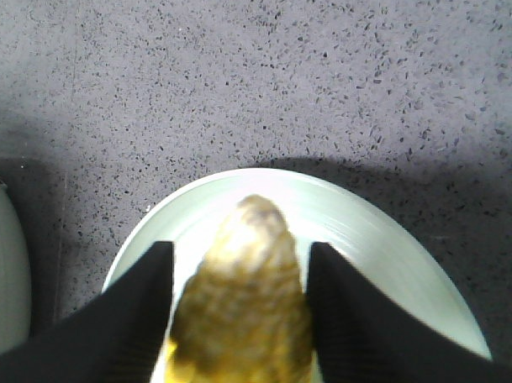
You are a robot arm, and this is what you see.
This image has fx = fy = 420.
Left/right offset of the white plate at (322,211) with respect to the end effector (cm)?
Right 3.6 cm.
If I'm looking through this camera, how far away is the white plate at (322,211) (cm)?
18.6 cm.
